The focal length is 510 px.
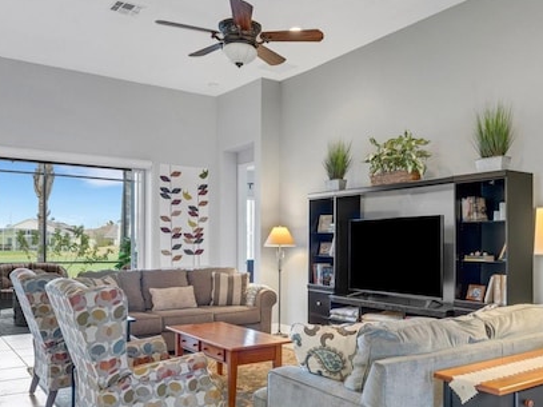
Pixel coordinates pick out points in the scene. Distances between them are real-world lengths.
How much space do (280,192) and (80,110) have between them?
2962 mm

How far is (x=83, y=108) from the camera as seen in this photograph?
726cm

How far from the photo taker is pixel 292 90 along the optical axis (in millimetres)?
7375

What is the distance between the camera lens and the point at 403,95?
5.70m

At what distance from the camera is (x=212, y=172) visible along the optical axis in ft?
27.2

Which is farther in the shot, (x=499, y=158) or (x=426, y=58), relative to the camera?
(x=426, y=58)

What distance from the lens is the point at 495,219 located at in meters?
4.35

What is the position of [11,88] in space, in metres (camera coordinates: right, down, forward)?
(-3.30, -1.44, 6.79)

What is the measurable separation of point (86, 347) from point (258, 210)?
480 centimetres

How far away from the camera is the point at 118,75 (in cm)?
740

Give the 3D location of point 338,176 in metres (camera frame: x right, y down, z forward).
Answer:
(0.81, -0.32, 6.26)

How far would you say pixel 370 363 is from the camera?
204cm

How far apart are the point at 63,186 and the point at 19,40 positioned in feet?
10.2

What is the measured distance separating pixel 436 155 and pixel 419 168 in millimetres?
260

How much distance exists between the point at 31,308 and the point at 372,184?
136 inches

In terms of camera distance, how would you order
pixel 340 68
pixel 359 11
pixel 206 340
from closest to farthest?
pixel 206 340 → pixel 359 11 → pixel 340 68

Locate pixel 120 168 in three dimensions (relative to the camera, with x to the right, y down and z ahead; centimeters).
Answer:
(-219, -49, 764)

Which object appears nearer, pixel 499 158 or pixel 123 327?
pixel 123 327

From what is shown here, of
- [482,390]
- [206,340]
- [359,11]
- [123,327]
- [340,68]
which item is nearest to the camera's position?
[482,390]

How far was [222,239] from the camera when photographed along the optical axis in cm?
820

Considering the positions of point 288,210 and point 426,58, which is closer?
point 426,58

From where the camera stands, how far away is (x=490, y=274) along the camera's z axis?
450 cm

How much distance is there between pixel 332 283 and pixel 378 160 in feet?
5.03
